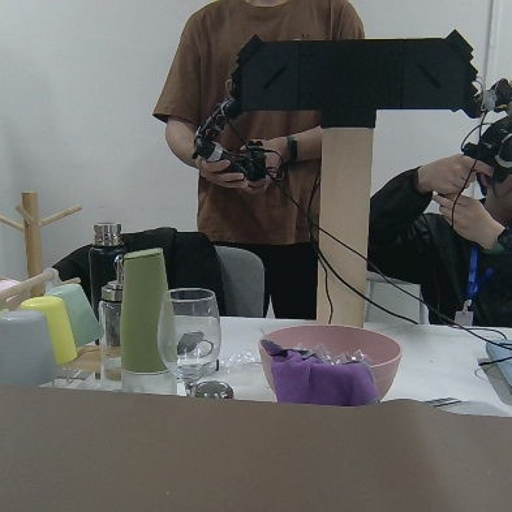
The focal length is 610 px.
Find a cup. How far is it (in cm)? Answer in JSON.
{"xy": [52, 306], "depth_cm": 80.4}
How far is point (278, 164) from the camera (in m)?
1.57
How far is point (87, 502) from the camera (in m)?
0.45
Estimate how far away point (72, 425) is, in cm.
57.7
